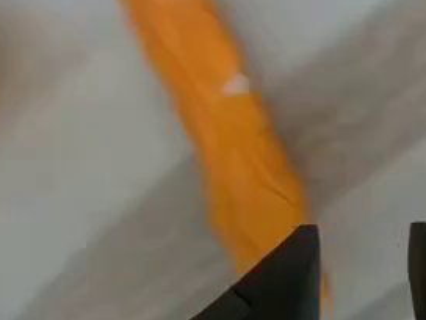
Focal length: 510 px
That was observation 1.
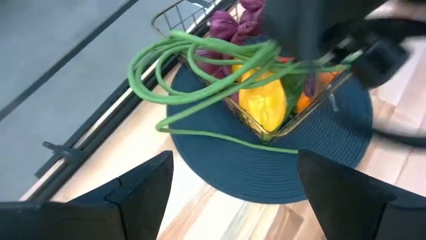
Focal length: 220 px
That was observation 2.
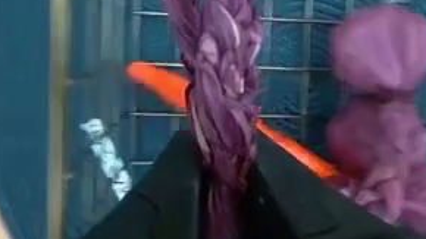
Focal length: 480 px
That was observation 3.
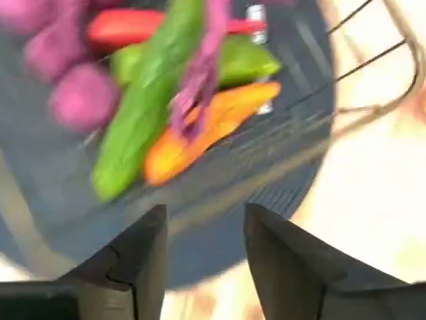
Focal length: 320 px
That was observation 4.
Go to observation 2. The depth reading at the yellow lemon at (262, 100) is 31.1 cm.
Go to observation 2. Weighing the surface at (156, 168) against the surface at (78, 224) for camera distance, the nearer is the surface at (78, 224).
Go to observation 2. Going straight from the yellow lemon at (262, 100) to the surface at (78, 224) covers 28.9 cm.
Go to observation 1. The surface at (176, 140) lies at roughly 18.2 cm from the camera.
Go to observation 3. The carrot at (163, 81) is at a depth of 25.6 cm.
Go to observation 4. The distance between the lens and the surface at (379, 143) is 30.7 cm.
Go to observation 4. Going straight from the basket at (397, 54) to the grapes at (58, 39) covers 29.2 cm.
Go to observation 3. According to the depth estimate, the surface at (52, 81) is 24.8 cm from the camera.
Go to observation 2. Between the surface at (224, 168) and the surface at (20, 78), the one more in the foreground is the surface at (224, 168).
